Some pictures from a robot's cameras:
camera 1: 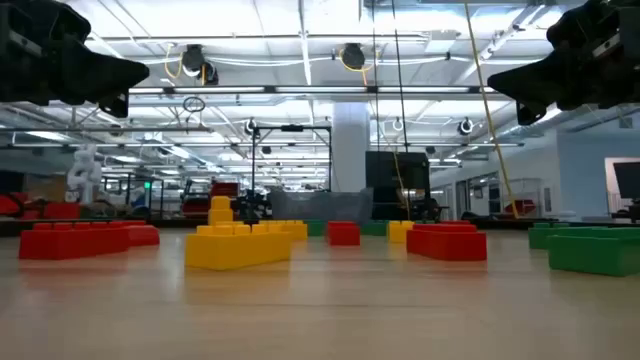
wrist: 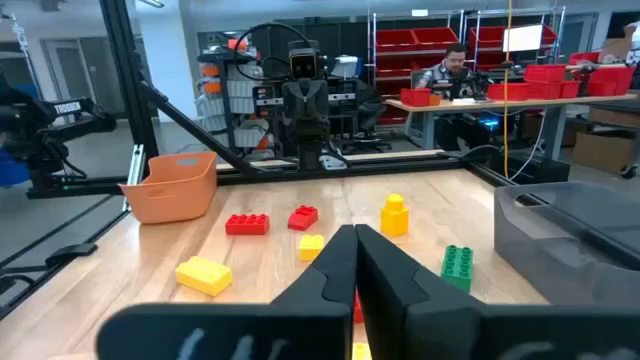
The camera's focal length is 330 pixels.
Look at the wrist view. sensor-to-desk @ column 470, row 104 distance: 2.29 m
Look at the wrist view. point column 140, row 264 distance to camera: 0.45 m
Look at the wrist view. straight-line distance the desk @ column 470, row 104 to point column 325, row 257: 2.52 m
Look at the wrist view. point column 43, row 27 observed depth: 3.76 m
